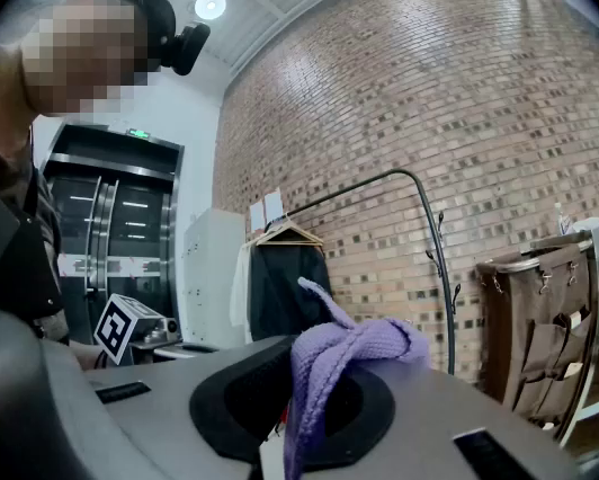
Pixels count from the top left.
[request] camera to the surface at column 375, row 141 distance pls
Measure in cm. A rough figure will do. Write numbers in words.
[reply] ninety-seven centimetres
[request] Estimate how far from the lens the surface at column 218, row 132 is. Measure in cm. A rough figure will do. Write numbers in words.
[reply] two hundred eighty centimetres
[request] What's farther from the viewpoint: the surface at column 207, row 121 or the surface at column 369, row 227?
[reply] the surface at column 207, row 121
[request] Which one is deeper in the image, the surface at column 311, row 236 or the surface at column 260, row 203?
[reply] the surface at column 260, row 203
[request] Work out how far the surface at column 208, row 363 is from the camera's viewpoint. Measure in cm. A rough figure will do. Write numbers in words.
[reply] six centimetres
